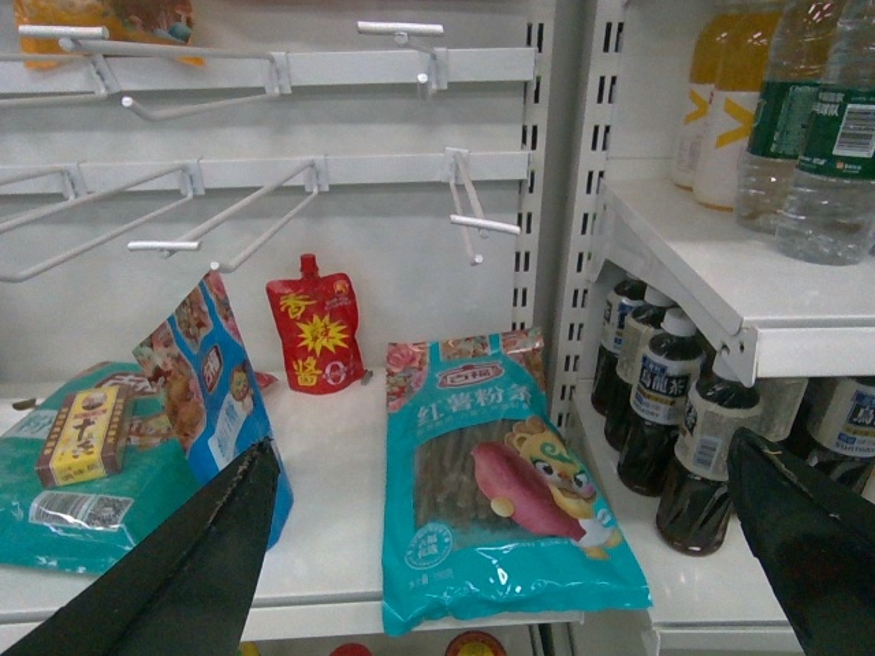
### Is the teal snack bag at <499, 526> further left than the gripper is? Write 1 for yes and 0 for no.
0

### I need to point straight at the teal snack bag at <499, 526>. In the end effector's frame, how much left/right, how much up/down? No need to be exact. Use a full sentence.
Aligning the claw with the teal snack bag at <499, 526> in the gripper frame takes 3 centimetres to the right and 28 centimetres down.

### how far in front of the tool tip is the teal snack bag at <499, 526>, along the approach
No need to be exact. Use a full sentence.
Measured along the approach axis, the fingertips are short of the teal snack bag at <499, 526> by 23 centimetres.

